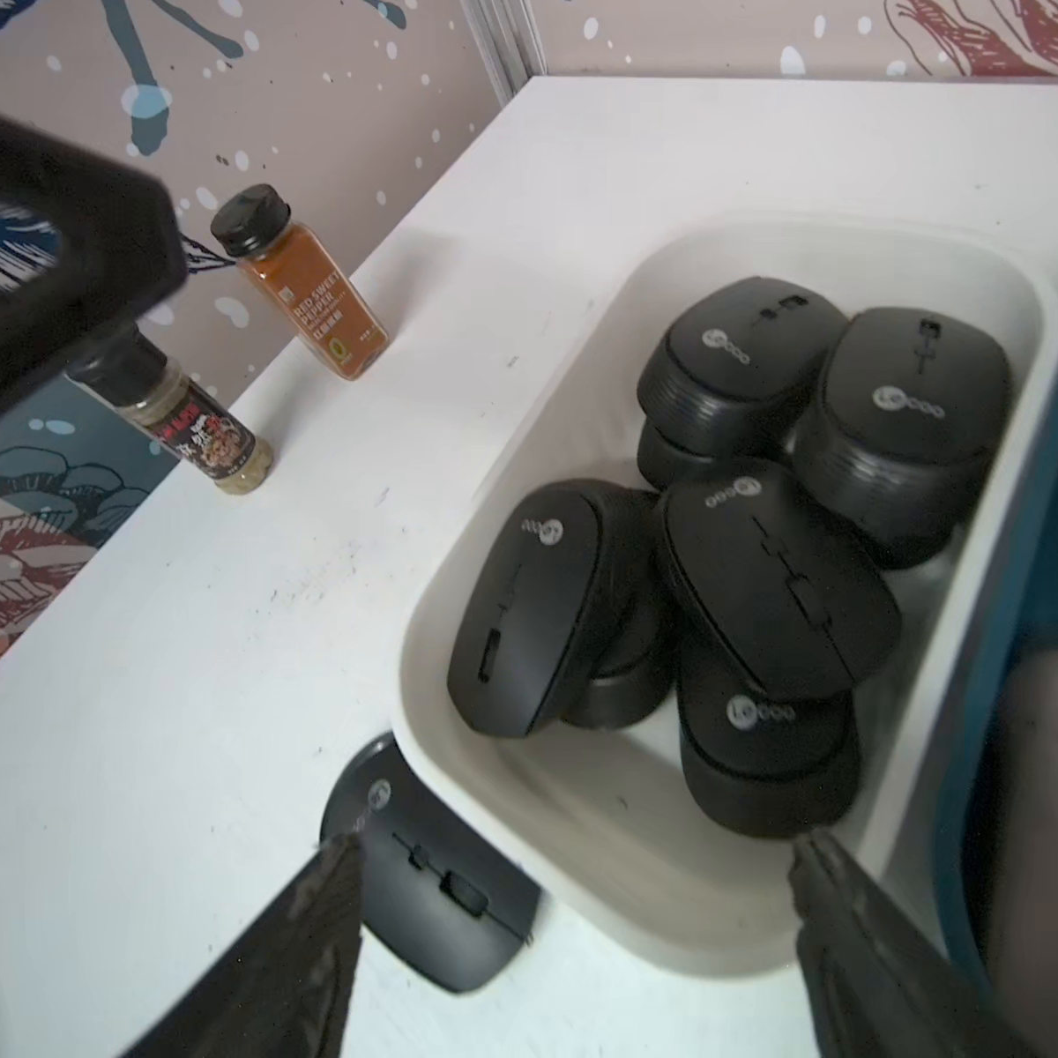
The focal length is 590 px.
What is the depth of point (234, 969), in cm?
6.7
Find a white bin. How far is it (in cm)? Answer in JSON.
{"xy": [580, 802], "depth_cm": 22.4}
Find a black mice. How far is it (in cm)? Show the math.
Pixel: (445, 897)
Edges: (335, 785), (506, 963)
Apparent size = √((506 - 335)² + (963 - 785)²) = 247 px
Actual size ≈ 8.7 cm
Depth = focal length × actual size / apparent size = 590 × 8.7 / 247 = 20.8 cm
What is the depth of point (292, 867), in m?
0.252
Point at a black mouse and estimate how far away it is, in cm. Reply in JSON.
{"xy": [897, 431], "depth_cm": 18.4}
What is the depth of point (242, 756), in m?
0.287
